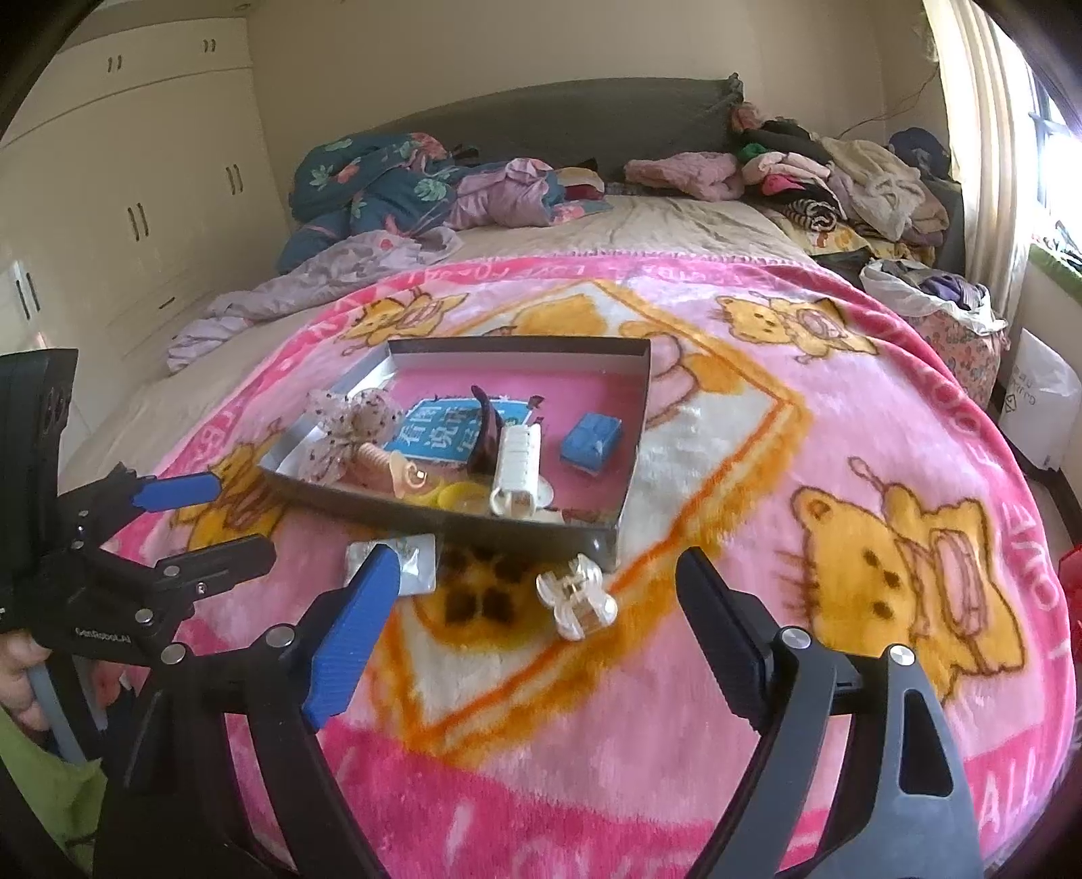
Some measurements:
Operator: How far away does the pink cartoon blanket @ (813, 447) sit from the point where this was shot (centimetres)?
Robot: ~28.1 cm
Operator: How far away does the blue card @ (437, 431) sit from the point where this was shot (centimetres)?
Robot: ~36.1 cm
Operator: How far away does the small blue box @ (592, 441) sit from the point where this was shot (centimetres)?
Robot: ~28.3 cm
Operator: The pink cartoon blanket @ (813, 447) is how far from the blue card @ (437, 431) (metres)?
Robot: ~0.320 m
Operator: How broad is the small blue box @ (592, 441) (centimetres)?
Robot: ~3.3 cm
